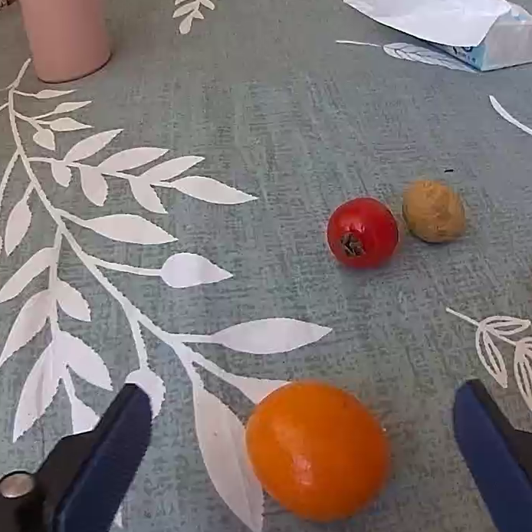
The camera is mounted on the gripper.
The large tomato at column 364, row 231 is the goal: which vertical direction on screen gets the orange at column 316, row 450 there?
Answer: up
Is the tissue box at column 513, row 41 to the right of the orange at column 316, row 450 or to the left of it, in the image?
Answer: right
in this photo, which way does the large tomato at column 364, row 231 have to slide to end up at the tissue box at column 513, row 41: right or left?
Answer: right
Is the large tomato at column 364, row 231 a place that the tissue box at column 513, row 41 reaches by moving closer to the camera or farther from the camera?
Answer: closer
